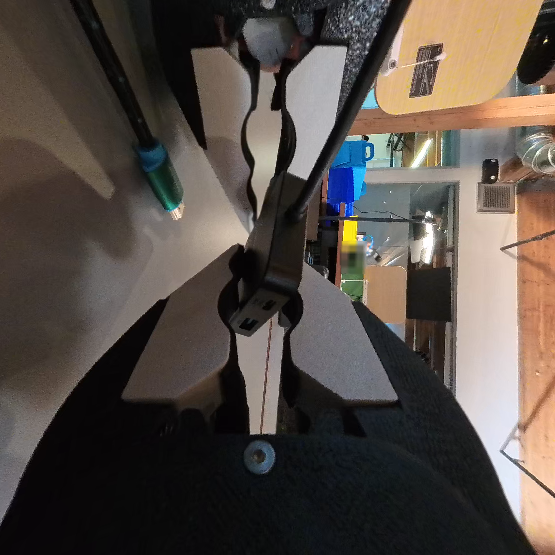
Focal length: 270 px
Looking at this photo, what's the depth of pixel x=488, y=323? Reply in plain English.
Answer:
Measured from the camera, pixel x=488, y=323 is 3.497m away.
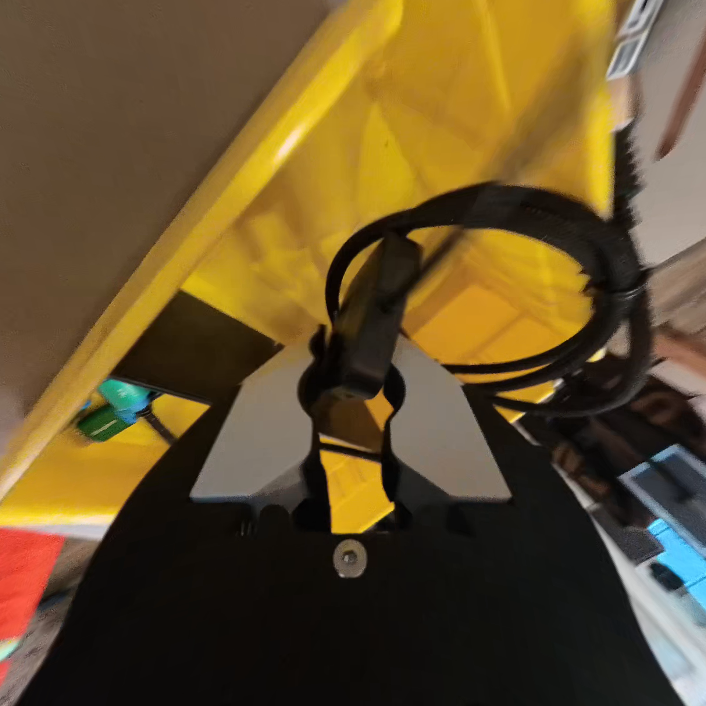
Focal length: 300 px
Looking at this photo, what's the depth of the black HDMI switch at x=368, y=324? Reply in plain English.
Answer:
Measured from the camera, the black HDMI switch at x=368, y=324 is 0.094m away.
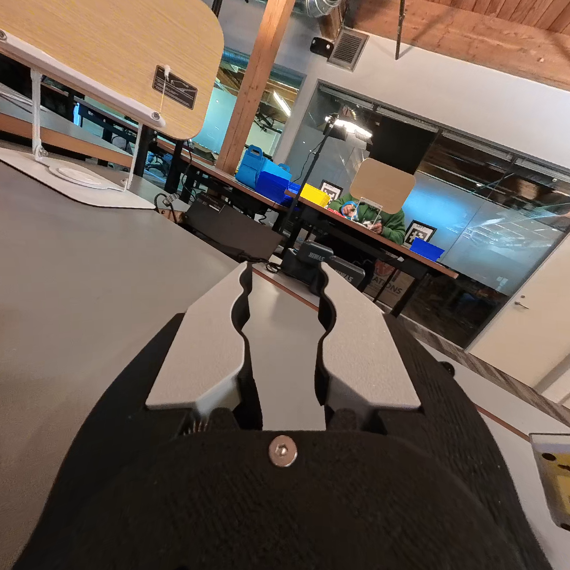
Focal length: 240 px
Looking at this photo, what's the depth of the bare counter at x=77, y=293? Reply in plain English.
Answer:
Measured from the camera, the bare counter at x=77, y=293 is 0.209m away.
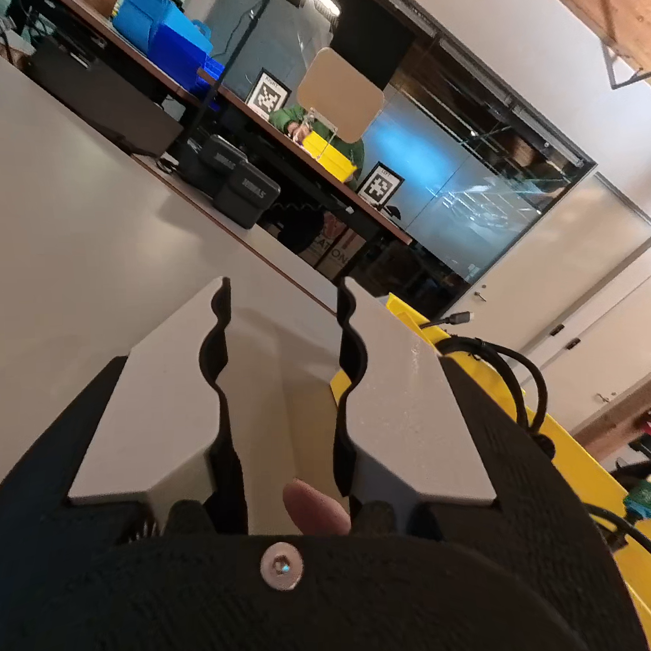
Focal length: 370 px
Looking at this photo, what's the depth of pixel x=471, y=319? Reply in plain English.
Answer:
Measured from the camera, pixel x=471, y=319 is 4.286m away.
